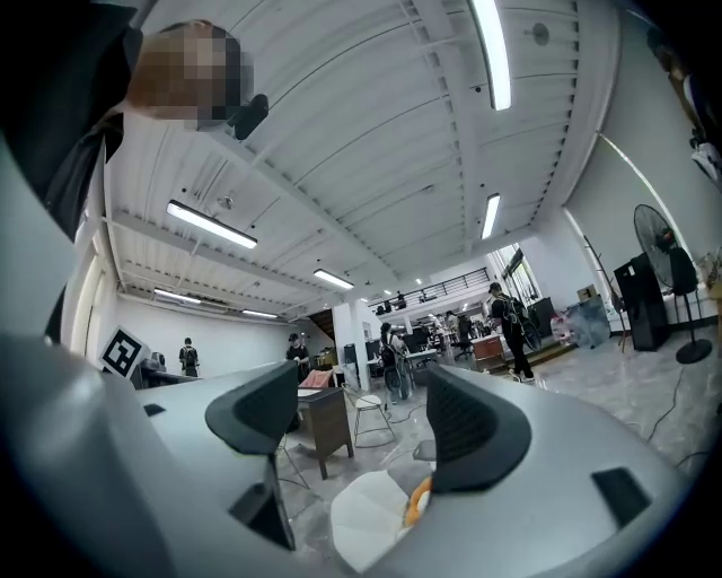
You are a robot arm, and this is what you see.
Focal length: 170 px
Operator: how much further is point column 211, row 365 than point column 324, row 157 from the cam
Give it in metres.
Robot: 2.12
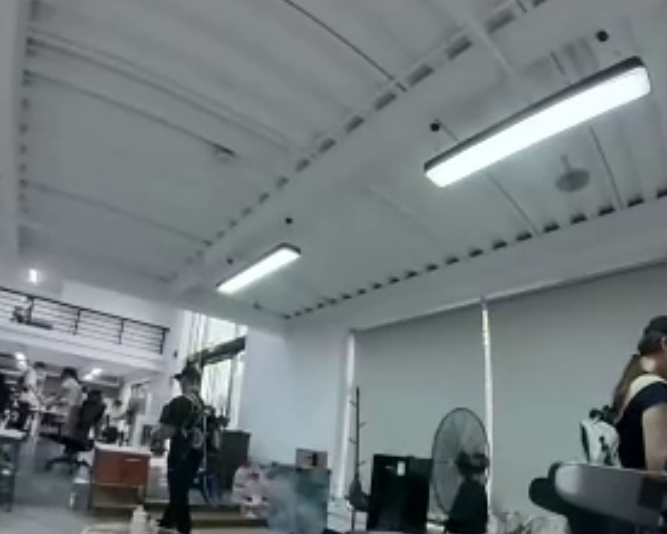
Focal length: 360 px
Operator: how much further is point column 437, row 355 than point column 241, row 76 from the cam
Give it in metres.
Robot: 1.83
